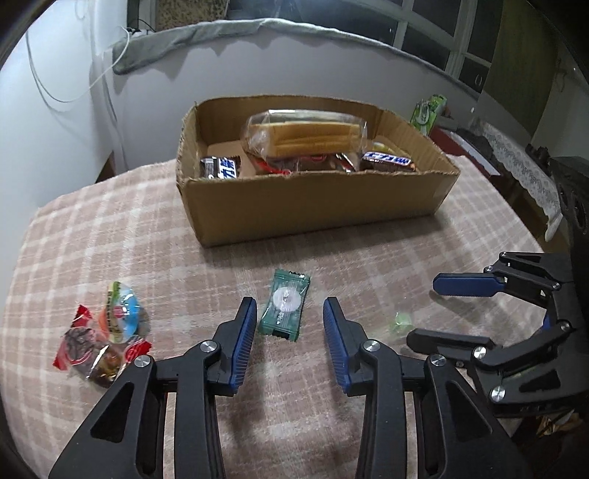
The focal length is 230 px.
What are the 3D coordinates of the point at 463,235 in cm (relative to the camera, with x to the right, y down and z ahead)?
(20.3, -1.2, 20.9)

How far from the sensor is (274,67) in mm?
481

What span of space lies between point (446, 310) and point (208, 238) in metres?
0.197

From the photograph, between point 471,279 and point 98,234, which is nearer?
point 471,279

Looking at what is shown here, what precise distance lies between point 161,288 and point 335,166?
0.616ft

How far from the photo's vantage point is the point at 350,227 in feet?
0.632

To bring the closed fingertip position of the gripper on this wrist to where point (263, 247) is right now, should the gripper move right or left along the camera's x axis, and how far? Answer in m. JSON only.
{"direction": "left", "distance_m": 0.020}

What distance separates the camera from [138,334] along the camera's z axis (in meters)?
0.117

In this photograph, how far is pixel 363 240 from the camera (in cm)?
18.6

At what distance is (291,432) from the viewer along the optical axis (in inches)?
3.69

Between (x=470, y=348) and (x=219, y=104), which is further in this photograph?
(x=219, y=104)

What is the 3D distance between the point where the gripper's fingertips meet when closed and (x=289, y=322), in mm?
13

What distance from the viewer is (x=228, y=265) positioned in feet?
0.520

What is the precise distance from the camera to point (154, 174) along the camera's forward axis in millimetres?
210

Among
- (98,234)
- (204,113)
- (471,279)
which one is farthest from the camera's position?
(204,113)

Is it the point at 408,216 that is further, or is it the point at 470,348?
the point at 408,216

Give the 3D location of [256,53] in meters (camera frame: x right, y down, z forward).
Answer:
(-0.091, -0.506, 0.434)

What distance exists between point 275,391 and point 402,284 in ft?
0.404

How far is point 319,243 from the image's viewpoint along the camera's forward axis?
17.8cm

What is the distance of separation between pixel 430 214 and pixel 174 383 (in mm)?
271

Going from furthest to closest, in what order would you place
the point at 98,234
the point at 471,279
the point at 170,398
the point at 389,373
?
1. the point at 98,234
2. the point at 471,279
3. the point at 170,398
4. the point at 389,373

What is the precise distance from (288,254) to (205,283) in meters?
0.064

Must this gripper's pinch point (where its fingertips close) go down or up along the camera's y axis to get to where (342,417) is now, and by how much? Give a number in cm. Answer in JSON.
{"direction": "down", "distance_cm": 6.4}

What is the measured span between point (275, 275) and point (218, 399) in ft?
0.294

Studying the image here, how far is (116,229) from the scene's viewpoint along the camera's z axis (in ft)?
0.539

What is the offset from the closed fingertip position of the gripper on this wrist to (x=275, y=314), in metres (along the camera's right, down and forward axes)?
(-0.009, 0.008, 0.006)

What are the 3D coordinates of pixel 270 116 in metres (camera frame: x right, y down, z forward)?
(-0.018, -0.113, 0.175)
